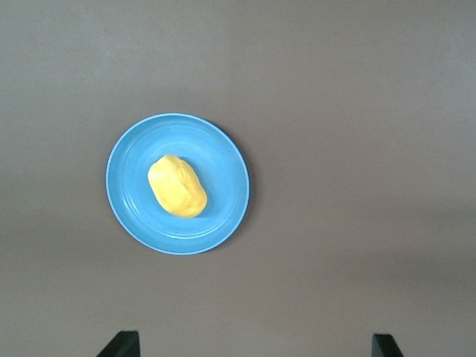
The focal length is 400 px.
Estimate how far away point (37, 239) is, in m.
0.589
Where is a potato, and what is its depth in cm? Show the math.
Pixel: (178, 185)
Endpoints: (161, 158), (192, 216)
Size in the image = sqrt((192 - 161)^2 + (216 - 158)^2) = 66 px
Physical size: about 8.6 cm
Distance from the camera = focal length * physical size / size in the image = 400 * 8.6 / 66 = 52.1 cm
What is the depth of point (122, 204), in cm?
56.0
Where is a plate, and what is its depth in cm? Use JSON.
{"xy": [224, 182], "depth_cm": 55.5}
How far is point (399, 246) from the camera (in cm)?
57.7
